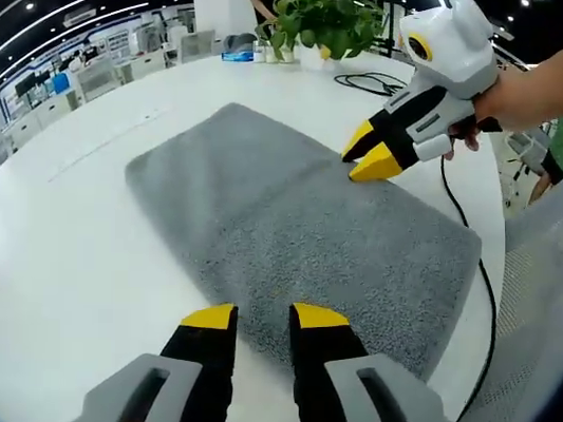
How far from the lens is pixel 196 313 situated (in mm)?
91

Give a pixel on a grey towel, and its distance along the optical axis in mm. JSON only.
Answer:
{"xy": [301, 222], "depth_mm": 172}

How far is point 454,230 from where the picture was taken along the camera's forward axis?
0.546 ft

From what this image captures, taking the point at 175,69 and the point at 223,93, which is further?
the point at 175,69

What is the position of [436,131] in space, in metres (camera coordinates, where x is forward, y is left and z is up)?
(0.138, -0.124, 0.062)

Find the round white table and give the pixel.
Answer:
(69, 243)

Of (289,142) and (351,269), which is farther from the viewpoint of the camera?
(289,142)

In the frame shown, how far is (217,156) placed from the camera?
0.759 ft

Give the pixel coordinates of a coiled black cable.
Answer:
(369, 81)

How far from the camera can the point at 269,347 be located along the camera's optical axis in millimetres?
117

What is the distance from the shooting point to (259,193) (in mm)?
192

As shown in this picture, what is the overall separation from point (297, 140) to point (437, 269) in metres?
0.201

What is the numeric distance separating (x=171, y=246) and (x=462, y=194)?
337 millimetres

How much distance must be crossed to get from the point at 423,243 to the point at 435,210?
5.2 cm

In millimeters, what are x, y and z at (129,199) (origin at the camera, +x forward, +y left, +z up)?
(203, 165, 11)

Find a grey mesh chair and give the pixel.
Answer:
[554,264]

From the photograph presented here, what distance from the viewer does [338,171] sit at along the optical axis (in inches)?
8.48

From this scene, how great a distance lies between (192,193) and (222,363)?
0.531ft

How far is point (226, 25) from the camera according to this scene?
7.159 feet

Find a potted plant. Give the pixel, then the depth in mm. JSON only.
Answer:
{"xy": [329, 15], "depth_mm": 425}

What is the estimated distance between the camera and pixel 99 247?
160 mm

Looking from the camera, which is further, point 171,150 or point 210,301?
point 171,150
